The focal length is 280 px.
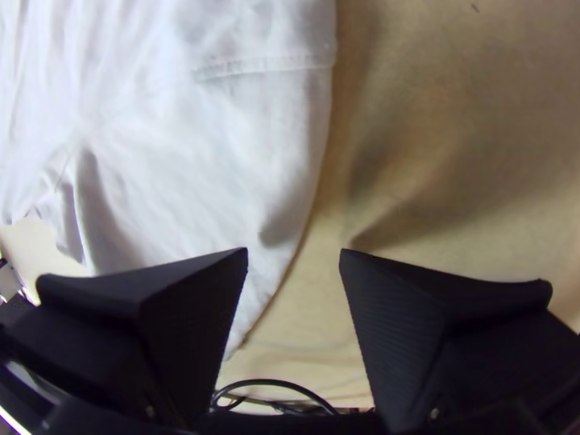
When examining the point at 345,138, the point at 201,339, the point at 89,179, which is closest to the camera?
the point at 201,339

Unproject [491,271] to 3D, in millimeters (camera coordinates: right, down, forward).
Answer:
(100, 30, 110)

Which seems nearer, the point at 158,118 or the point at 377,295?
the point at 377,295

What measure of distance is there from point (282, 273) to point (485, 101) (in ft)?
0.373

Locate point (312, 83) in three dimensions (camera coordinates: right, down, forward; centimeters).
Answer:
(0.7, -4.3, 8.1)

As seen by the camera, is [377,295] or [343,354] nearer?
[377,295]

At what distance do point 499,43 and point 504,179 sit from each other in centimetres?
5.4

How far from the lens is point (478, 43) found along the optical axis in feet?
0.212

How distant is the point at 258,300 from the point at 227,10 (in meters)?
0.134

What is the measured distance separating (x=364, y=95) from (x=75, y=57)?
0.479 feet

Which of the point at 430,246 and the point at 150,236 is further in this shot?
the point at 150,236

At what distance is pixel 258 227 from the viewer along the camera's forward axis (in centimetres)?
11.9

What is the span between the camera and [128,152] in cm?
11.6

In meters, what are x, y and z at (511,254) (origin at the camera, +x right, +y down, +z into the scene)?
(0.108, 0.022, 0.103)

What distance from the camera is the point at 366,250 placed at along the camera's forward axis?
116 mm

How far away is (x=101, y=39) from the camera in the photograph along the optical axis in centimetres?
8.7

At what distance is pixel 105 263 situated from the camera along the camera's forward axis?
144mm

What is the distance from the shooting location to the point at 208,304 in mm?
73

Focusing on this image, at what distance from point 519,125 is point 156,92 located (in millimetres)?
147

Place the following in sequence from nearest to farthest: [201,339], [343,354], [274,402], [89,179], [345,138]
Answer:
[201,339], [345,138], [89,179], [343,354], [274,402]

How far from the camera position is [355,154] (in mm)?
96

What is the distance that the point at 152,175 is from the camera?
11.9cm

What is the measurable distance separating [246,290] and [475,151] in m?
0.124
